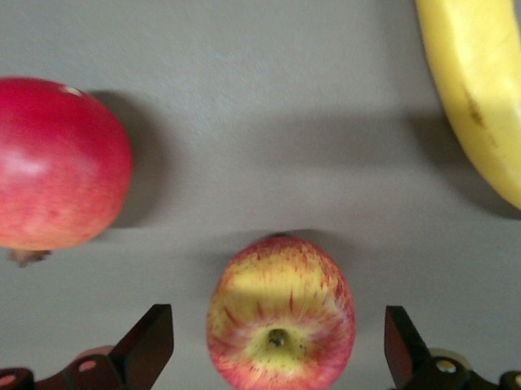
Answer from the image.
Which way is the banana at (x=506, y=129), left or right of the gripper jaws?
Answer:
right
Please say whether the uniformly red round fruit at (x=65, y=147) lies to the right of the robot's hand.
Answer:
no
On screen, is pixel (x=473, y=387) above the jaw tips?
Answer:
no
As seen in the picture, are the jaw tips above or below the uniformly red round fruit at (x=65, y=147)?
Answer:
below
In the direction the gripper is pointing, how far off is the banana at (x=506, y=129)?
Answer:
0.7 centimeters
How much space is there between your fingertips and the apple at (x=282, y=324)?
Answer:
0.8 centimeters
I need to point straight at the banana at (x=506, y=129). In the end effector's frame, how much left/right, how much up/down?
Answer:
10.4 centimeters right, then 8.9 centimeters up
